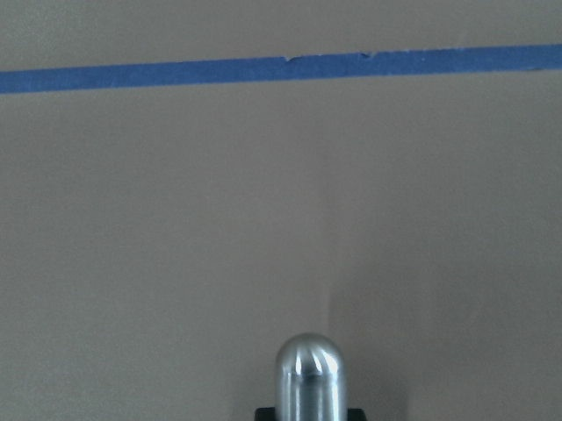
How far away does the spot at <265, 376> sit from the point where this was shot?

About 6.8 in

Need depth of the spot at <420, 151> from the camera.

About 6.5 in

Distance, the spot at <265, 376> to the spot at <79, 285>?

About 3.6 in

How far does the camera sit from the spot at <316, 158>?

About 6.6 in

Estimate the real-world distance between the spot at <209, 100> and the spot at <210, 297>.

About 3.3 in

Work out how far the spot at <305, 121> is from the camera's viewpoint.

About 6.6 in

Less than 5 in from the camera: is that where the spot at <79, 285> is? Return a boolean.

False

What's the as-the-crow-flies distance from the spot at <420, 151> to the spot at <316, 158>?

About 1.6 in

